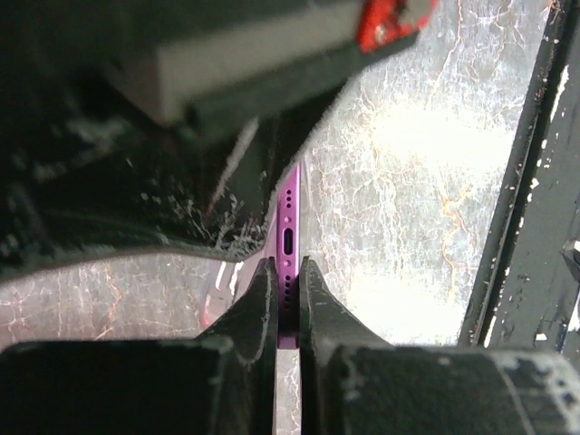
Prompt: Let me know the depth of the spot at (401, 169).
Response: 12.5 inches

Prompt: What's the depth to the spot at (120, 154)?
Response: 2.5 inches

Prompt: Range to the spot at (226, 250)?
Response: 4.3 inches

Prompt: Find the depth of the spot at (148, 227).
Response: 3.0 inches

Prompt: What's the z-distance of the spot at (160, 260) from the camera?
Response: 13.1 inches

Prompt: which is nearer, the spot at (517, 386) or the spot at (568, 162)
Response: the spot at (517, 386)

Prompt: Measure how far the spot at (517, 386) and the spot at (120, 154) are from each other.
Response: 2.4 inches

